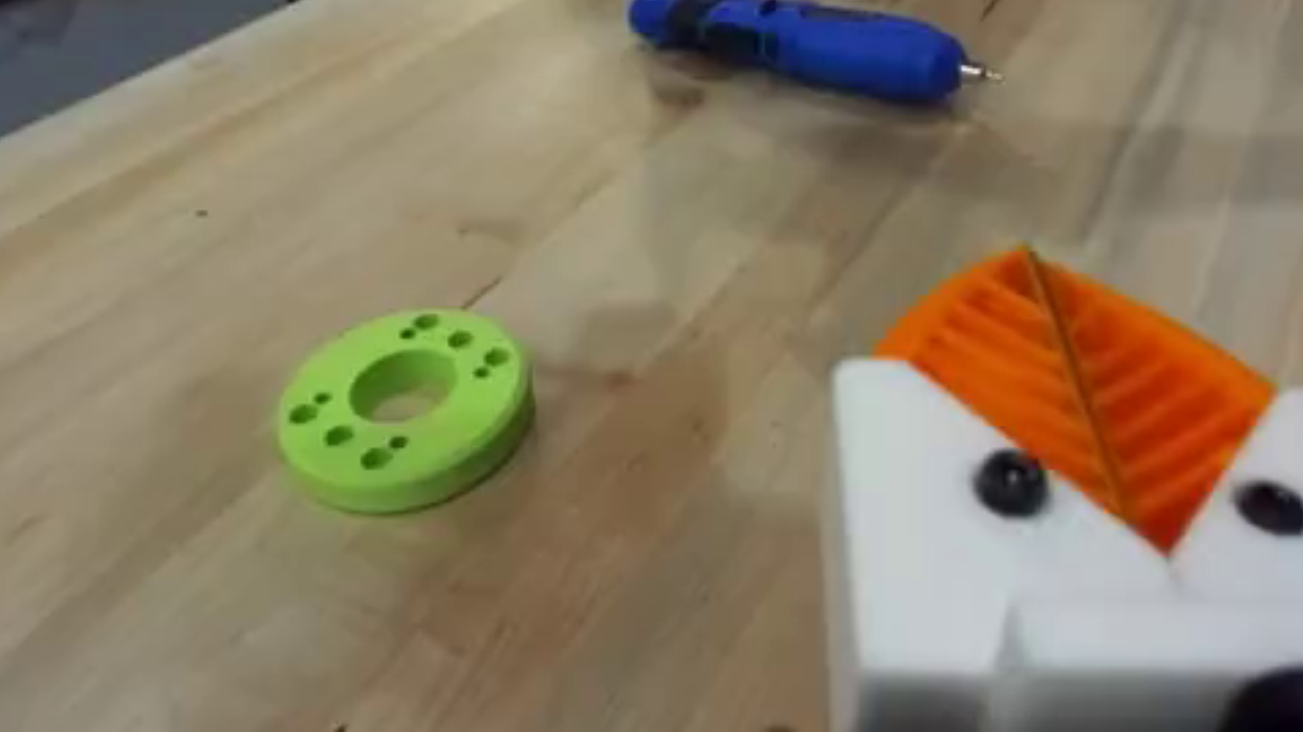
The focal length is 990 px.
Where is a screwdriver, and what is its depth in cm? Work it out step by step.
Position in the image: (872, 53)
Edges: (628, 14), (997, 75)
Size in pixels = sqrt((997 - 628)^2 + (75 - 14)^2) = 374 px
Actual size: about 22.6 cm
Depth = focal length * actual size / size in pixels = 990 * 22.6 / 374 = 59.8 cm
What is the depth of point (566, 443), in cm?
37.4
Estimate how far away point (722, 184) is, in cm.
50.8
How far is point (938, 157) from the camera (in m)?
0.529
